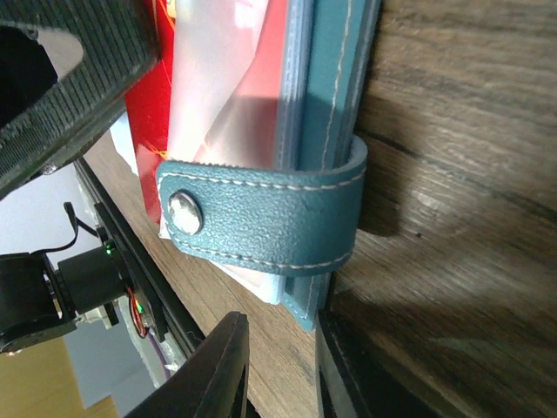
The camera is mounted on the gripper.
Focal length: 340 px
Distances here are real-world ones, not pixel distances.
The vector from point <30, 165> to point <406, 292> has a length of 9.9 cm.
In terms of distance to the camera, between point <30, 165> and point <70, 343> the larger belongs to point <70, 343>.
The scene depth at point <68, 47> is 27.1 cm.
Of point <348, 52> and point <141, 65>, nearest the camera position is point <348, 52>.
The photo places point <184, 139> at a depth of 8.8 cm.
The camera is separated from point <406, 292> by 6.9 cm.
